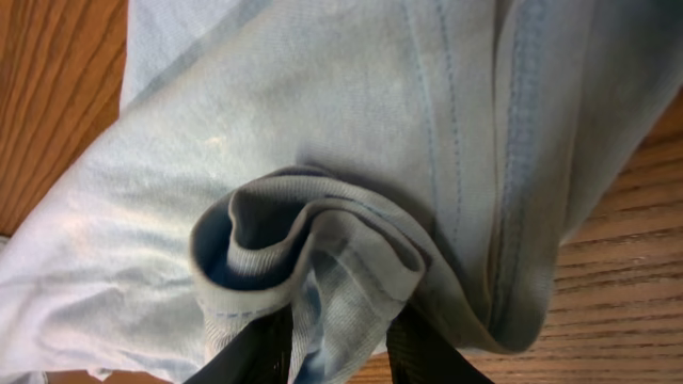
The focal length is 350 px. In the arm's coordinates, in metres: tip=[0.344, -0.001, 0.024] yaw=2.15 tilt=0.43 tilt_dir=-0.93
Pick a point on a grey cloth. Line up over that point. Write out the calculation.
Grey cloth: pixel (471, 108)
Spot straight below the gripper: (337, 317)
Gap right in the picture ≈ 0.023 m
Gap up in the picture ≈ 0.054 m
Picture right, in the arm's axes = (cos(yaw), sin(yaw)) = (cos(2.15), sin(2.15)) = (-0.547, 0.837)
Picture up, in the arm's axes = (-sin(yaw), cos(yaw)) = (-0.837, -0.547)
Move = gap right · picture right + gap up · picture up = 0.023 · (-0.547, 0.837) + 0.054 · (-0.837, -0.547) = (-0.058, -0.010) m
New position = tip + move = (0.344, -0.001) + (-0.058, -0.010) = (0.286, -0.011) m
Length of the move = √((-0.058)² + (-0.010)²) = 0.059 m
Lined up before the move (within 0.02 m)? 0.059 ≥ 0.02, so no
